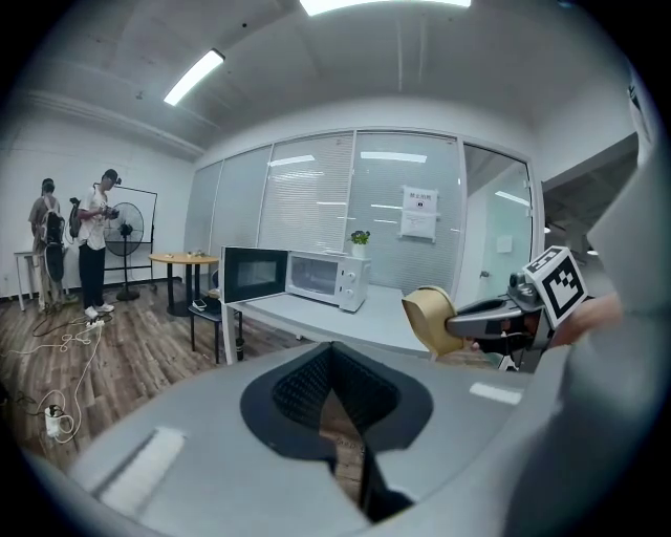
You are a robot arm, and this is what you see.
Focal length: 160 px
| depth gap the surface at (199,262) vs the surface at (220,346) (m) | 0.32 |
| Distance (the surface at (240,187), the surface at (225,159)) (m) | 0.78 |
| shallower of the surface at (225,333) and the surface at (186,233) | surface at (225,333) |
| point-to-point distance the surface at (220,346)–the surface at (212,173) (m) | 2.74 |
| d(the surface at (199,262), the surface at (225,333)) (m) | 1.30 |
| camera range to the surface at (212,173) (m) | 2.13 |
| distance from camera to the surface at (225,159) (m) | 2.02 |
